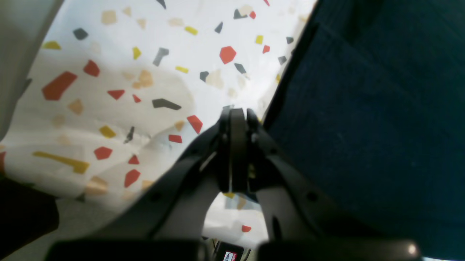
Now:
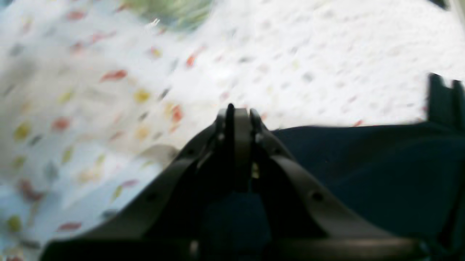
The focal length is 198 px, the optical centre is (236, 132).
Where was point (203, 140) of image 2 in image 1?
on the gripper
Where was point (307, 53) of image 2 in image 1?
out of view
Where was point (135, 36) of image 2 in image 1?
out of view
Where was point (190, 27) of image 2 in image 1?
out of view
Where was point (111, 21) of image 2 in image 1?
out of view
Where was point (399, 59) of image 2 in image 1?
out of view
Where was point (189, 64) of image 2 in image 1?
out of view
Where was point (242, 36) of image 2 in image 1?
out of view
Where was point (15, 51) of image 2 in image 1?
out of view
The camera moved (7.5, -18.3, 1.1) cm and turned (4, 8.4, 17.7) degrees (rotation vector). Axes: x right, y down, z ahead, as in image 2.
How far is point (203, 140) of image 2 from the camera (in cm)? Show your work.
Same point in image 1: it moves with the camera, so can't triangulate
Estimated depth ~ 9.5 cm
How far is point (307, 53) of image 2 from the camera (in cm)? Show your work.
Same point in image 1: out of view, so can't triangulate
Estimated depth ~ 26.4 cm
